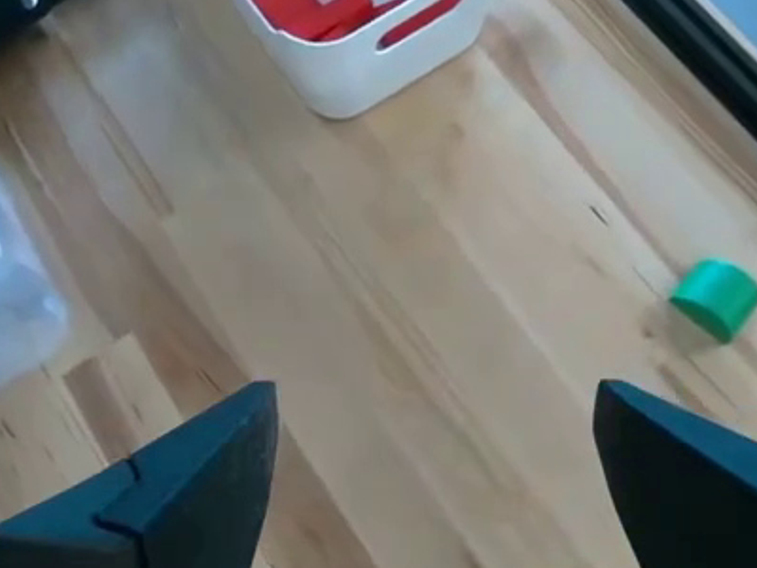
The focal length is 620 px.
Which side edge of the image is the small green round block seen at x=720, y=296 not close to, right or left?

left

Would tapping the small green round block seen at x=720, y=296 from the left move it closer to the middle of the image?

no

